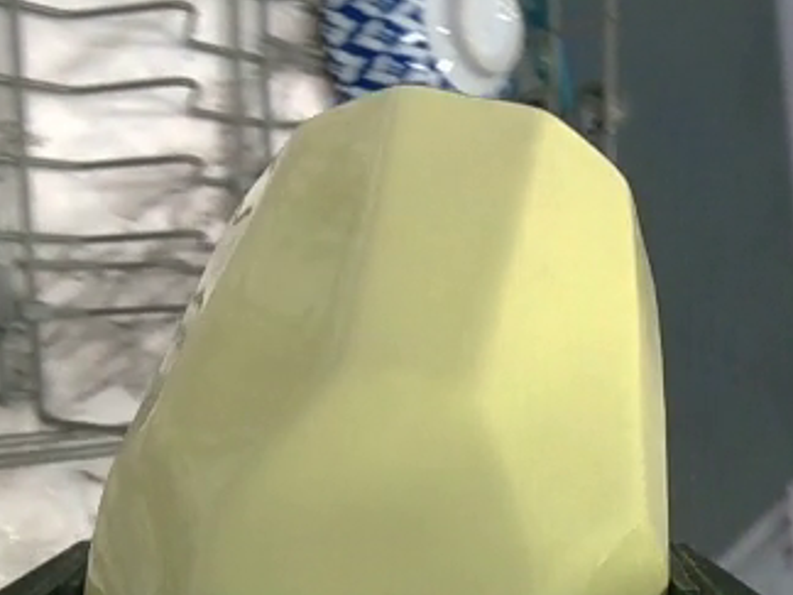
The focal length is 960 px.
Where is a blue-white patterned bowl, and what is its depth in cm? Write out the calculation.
Pixel: (417, 13)
Endpoints: (321, 11), (519, 8)
Apparent size = √((519 − 321)² + (11 − 8)²) = 198 px
Physical size ≈ 10.0 cm
Depth = focal length × physical size ÷ apparent size = 960 × 10.0 ÷ 198 = 48.5 cm
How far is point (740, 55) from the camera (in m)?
0.697
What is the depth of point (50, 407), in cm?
38.7
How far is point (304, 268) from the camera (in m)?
0.131
